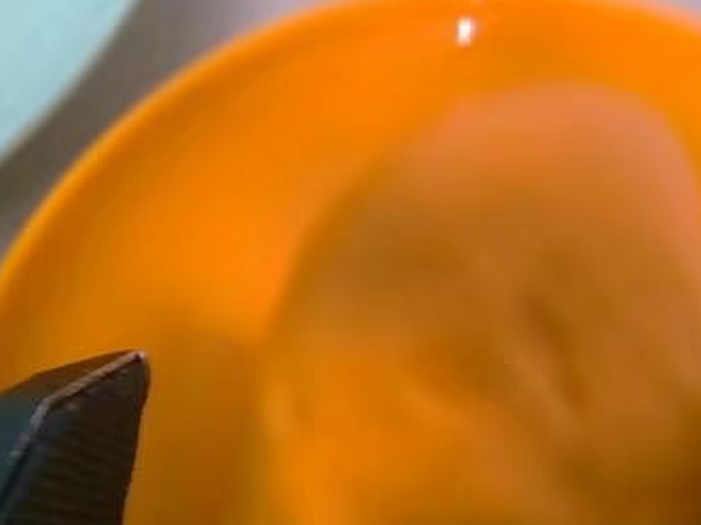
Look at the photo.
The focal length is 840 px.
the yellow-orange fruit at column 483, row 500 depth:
0.077 m.
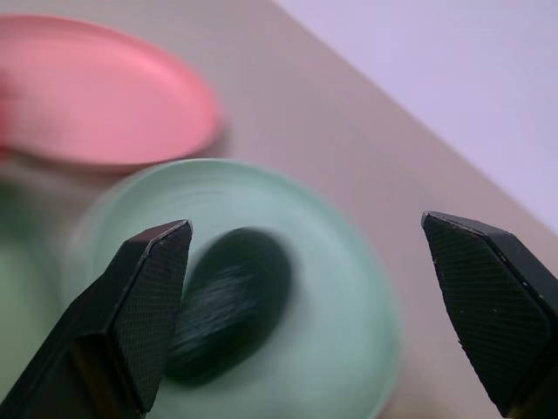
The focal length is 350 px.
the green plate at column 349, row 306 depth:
0.231 m.
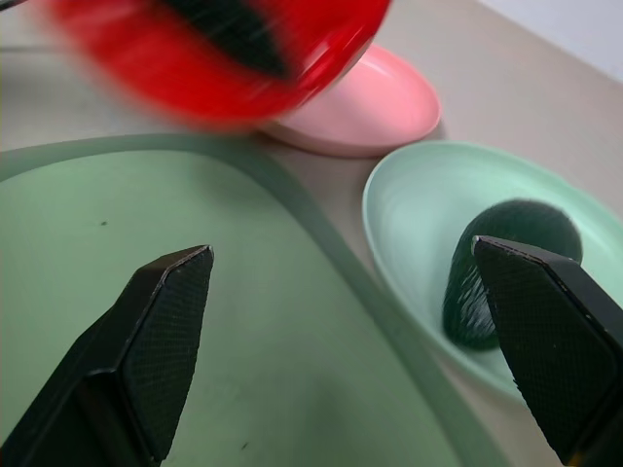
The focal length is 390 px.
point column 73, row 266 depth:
0.167 m.
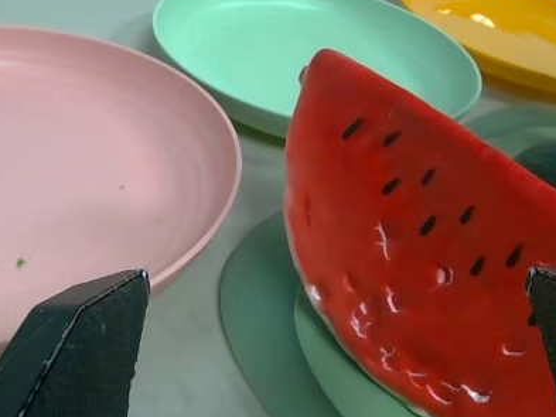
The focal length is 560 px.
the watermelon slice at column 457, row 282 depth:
0.157 m.
